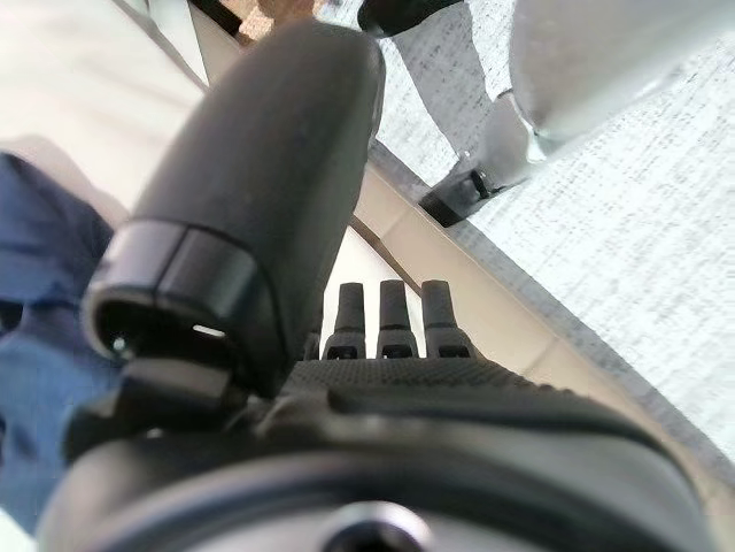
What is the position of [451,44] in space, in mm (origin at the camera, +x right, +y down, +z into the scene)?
(172, -353, 541)

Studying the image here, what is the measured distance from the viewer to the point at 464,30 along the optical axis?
0.532 meters

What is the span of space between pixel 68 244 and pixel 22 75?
0.259 m

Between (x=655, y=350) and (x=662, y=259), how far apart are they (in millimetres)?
136

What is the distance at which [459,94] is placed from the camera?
548mm

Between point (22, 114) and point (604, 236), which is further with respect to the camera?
point (604, 236)

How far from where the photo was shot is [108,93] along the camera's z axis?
1.239 feet

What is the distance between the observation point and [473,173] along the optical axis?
1.725 ft

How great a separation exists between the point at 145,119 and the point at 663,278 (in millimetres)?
710

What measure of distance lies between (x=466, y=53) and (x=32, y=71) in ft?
1.829

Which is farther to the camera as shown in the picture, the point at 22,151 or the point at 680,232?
the point at 680,232

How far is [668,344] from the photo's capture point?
0.513 m

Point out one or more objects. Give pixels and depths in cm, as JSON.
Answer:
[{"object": "blue garment", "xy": [35, 381], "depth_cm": 19.2}]

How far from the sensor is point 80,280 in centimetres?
22.4

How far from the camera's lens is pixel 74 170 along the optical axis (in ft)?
1.085

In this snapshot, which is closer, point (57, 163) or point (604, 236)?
point (57, 163)

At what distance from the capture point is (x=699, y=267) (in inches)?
19.24

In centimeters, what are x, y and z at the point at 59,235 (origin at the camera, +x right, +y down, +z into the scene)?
(-19.3, -2.6, 24.1)
